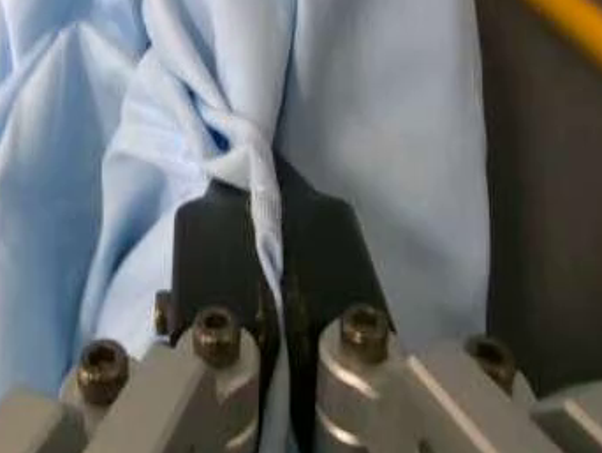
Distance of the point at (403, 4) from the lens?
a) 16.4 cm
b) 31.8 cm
a) 16.4 cm
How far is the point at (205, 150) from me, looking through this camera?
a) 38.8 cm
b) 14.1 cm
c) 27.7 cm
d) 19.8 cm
b) 14.1 cm
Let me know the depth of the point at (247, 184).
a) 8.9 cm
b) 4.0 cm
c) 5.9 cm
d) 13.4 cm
d) 13.4 cm
